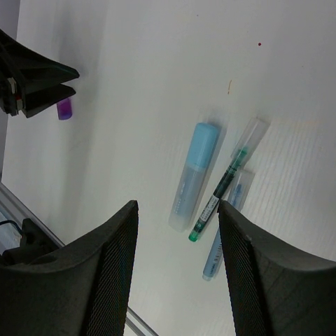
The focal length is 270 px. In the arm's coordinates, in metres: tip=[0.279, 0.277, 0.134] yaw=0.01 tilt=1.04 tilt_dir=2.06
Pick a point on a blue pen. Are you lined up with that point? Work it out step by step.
Blue pen: at (213, 259)
Where the gripper would land, going straight down: (263, 192)
Offset right in the image ≈ -0.049 m
Offset up in the image ≈ -0.070 m
Image right, in the arm's axes = (cos(yaw), sin(yaw)) = (cos(0.01), sin(0.01)) = (1.000, 0.010)
Image up, in the arm's axes = (-sin(yaw), cos(yaw)) = (-0.010, 1.000)
Move = offset right × image right + offset up × image up = -0.049 × (1.000, 0.010) + (-0.070) × (-0.010, 1.000) = (-0.048, -0.070) m
Goal = tip + move = (0.279, 0.277) + (-0.048, -0.070) = (0.231, 0.207) m
Length of the move = √((-0.048)² + (-0.070)²) = 0.085 m
Lined up (within 0.02 m)? 0.085 ≥ 0.02, so no
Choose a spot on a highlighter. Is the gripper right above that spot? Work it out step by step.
Highlighter: at (196, 175)
Where the gripper would land, going straight down: (263, 192)
Offset right in the image ≈ -0.064 m
Offset up in the image ≈ 0.015 m
Image right, in the arm's axes = (cos(yaw), sin(yaw)) = (cos(0.01), sin(0.01)) = (1.000, 0.010)
Image up, in the arm's axes = (-sin(yaw), cos(yaw)) = (-0.010, 1.000)
Move = offset right × image right + offset up × image up = -0.064 × (1.000, 0.010) + 0.015 × (-0.010, 1.000) = (-0.064, 0.014) m
Goal = tip + move = (0.279, 0.277) + (-0.064, 0.014) = (0.215, 0.291) m
Length of the move = √((-0.064)² + 0.014²) = 0.066 m
Lined up (within 0.02 m)? 0.066 ≥ 0.02, so no
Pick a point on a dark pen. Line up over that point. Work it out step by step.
Dark pen: at (221, 193)
Where the gripper would land, going straight down: (263, 192)
Offset right in the image ≈ -0.039 m
Offset up in the image ≈ -0.002 m
Image right, in the arm's axes = (cos(yaw), sin(yaw)) = (cos(0.01), sin(0.01)) = (1.000, 0.010)
Image up, in the arm's axes = (-sin(yaw), cos(yaw)) = (-0.010, 1.000)
Move = offset right × image right + offset up × image up = -0.039 × (1.000, 0.010) + (-0.002) × (-0.010, 1.000) = (-0.039, -0.002) m
Goal = tip + move = (0.279, 0.277) + (-0.039, -0.002) = (0.240, 0.275) m
Length of the move = √((-0.039)² + (-0.002)²) = 0.039 m
Lined up before the move (within 0.02 m)? 0.039 ≥ 0.02, so no
